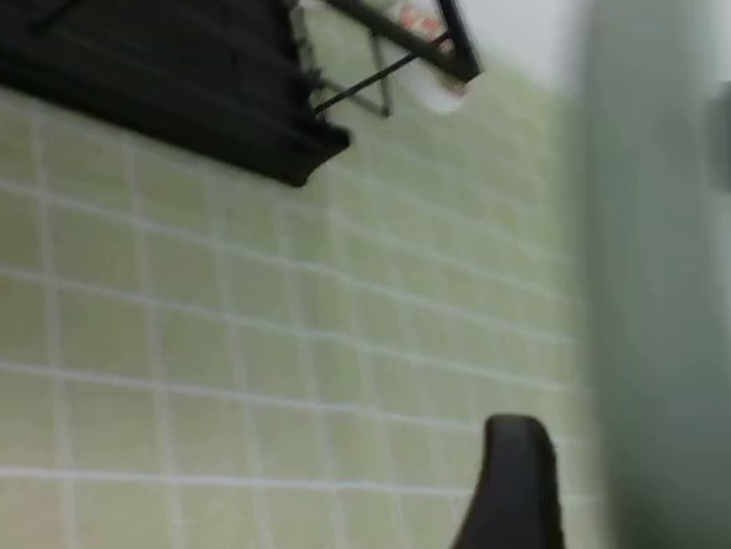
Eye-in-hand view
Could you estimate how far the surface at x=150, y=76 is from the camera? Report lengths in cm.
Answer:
Around 51.0 cm
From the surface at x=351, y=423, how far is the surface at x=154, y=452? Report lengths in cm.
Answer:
Around 13.5 cm
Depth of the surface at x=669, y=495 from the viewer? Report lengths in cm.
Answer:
Around 12.0 cm
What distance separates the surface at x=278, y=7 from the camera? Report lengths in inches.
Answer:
Around 25.4 in
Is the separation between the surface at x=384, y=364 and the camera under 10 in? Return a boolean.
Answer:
False
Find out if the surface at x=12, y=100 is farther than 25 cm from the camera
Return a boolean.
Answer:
True
